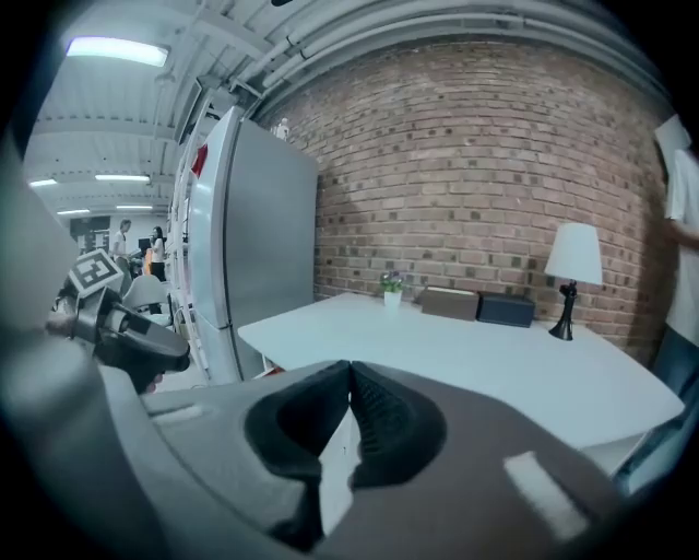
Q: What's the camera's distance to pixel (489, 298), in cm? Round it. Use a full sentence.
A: In this image, the depth of pixel (489, 298) is roughly 49 centimetres.
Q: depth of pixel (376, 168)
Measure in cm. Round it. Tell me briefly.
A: The distance between the lens and pixel (376, 168) is 78 centimetres.
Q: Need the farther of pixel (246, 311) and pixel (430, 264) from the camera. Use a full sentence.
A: Of pixel (246, 311) and pixel (430, 264), the more remote from the camera is pixel (430, 264).
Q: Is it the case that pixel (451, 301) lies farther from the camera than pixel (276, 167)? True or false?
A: False
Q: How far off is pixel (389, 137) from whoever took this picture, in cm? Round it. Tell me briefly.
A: By my estimate, pixel (389, 137) is 71 centimetres from the camera.
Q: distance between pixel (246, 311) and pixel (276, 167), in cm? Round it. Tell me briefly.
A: Straight-line distance, pixel (246, 311) to pixel (276, 167): 66 centimetres.
